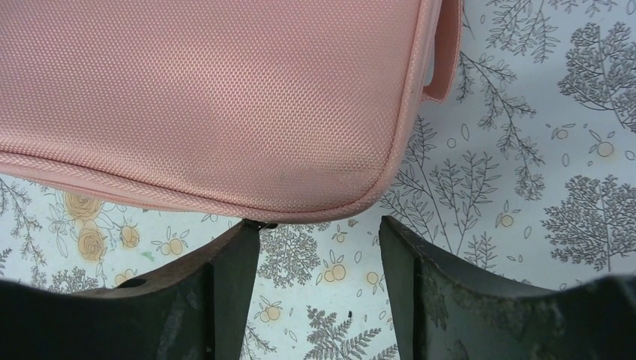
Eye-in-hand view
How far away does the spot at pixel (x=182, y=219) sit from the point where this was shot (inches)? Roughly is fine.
10 in
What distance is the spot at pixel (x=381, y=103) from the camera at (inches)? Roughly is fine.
5 in
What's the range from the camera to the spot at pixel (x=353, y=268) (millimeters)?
231 mm
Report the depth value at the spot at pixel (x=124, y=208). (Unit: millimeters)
269 mm
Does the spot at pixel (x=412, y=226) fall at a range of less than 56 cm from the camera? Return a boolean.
true
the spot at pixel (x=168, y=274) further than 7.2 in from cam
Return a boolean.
false
